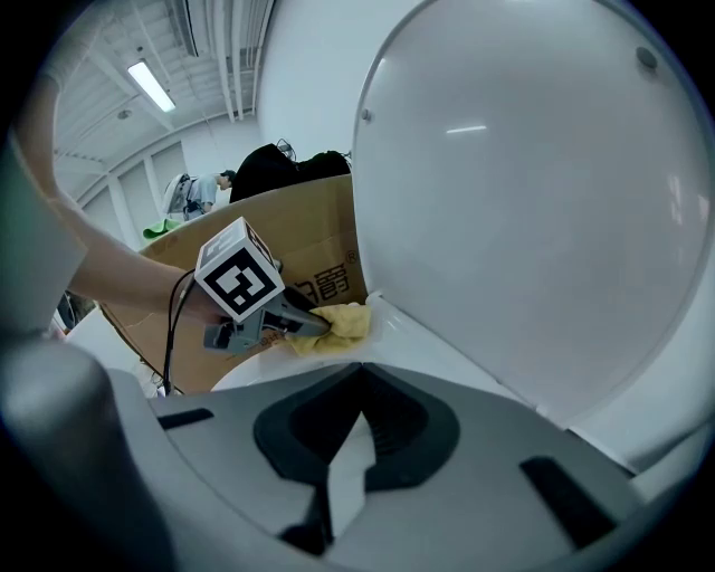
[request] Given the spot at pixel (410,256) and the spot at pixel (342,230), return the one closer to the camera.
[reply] The spot at pixel (410,256).
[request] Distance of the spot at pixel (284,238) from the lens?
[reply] 31.1 cm.
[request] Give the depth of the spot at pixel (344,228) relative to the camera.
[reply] 37.4 cm.
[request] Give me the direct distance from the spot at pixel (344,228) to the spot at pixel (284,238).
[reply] 13.5 cm.
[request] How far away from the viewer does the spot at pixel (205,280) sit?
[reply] 12.1 cm.
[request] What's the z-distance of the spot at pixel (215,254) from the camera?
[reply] 12.7 cm.
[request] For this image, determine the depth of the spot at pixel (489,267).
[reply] 12.3 cm.
